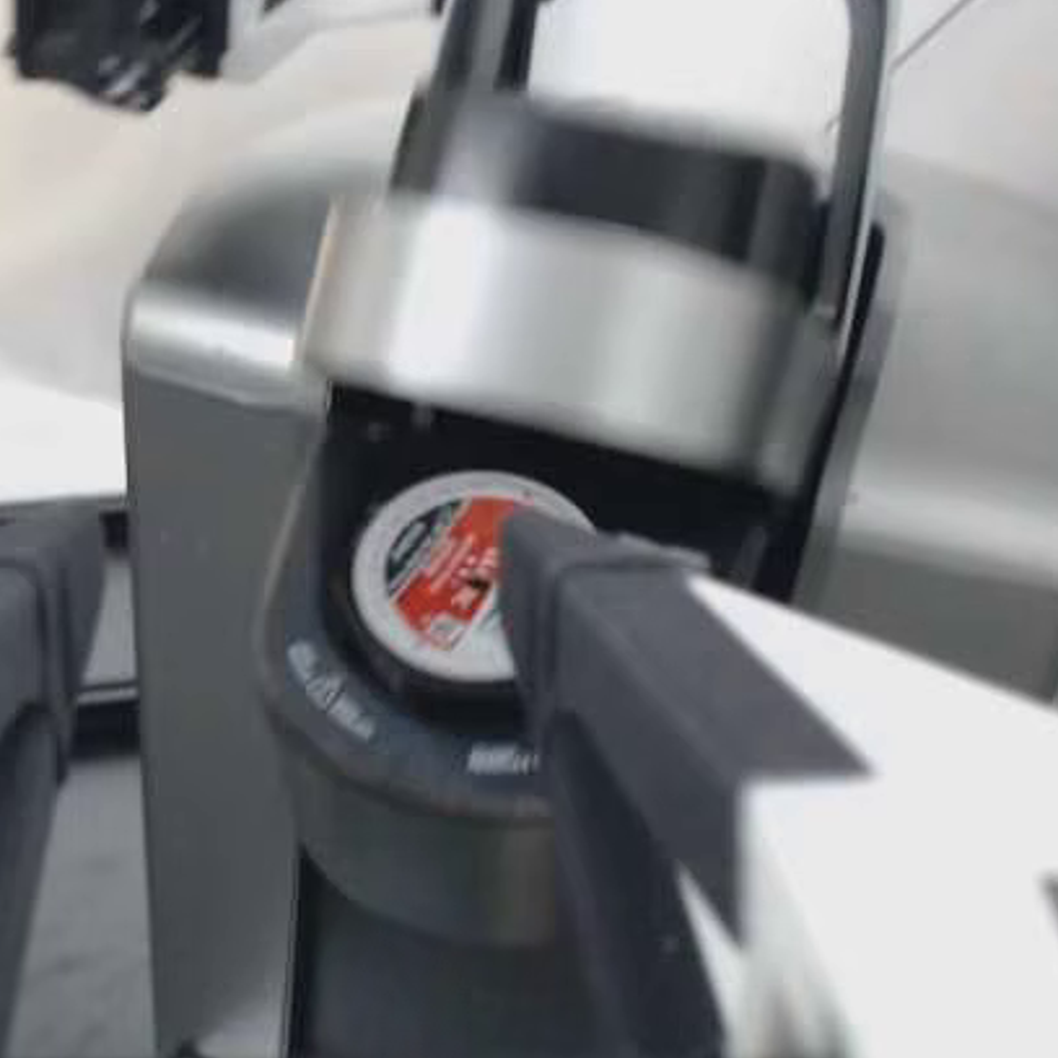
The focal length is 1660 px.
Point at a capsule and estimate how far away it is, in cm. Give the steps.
Position in the image: (455, 561)
Edge pixels: (404, 664), (504, 474)
Size in pixels = sqrt((504 - 404)^2 + (664 - 474)^2) = 215 px
Physical size ≈ 4.1 cm
Distance from the camera = focal length * physical size / size in pixels = 1660 * 4.1 / 215 = 31.7 cm
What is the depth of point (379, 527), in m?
0.32
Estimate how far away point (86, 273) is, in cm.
100.7
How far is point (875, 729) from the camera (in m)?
0.08
